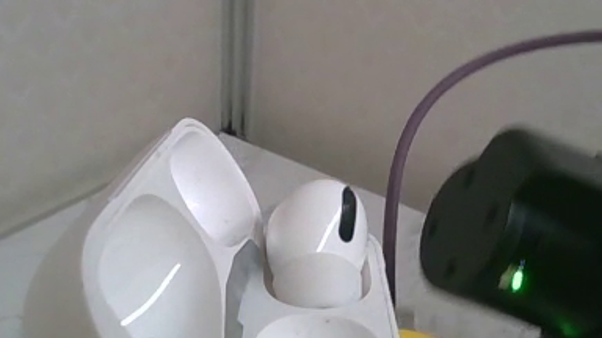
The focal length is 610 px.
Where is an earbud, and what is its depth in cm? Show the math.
Position in the image: (315, 233)
Endpoints: (265, 243), (366, 243)
Span in pixels = 366 - 265 = 101 px
True span ≈ 1.4 cm
Depth = focal length · true span / span in pixels = 610 · 1.4 / 101 = 8.5 cm
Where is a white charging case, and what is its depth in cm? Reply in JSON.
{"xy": [159, 335], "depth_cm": 5.9}
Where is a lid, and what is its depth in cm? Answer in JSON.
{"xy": [127, 307], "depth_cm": 5.7}
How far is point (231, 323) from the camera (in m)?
0.071
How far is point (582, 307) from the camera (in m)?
0.224
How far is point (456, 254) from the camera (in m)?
0.233
